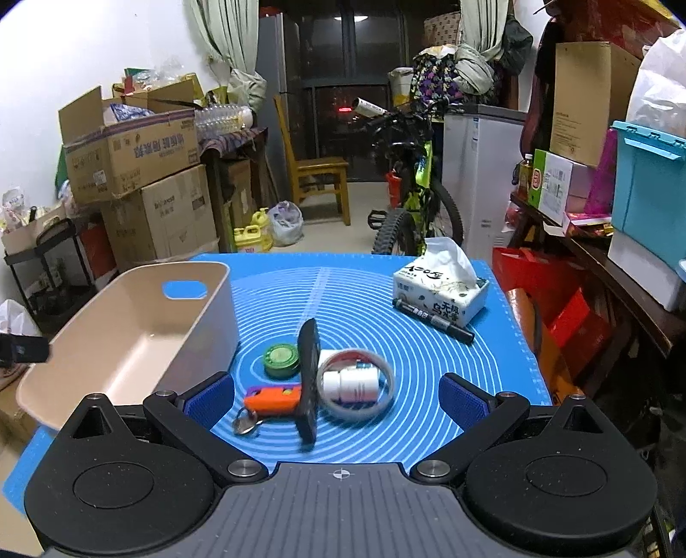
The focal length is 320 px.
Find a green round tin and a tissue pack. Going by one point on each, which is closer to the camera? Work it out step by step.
Green round tin: at (280, 359), depth ≈ 39.7 cm
Tissue pack: at (442, 288), depth ≈ 45.8 cm
Depths: 39.7 < 45.8
Closer to the camera: green round tin
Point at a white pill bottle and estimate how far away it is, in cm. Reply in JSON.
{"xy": [350, 383], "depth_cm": 34.2}
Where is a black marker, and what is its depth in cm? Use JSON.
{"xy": [433, 320], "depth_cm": 46.3}
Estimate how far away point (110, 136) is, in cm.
65.3
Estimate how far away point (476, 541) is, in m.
0.037
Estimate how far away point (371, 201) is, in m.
2.626
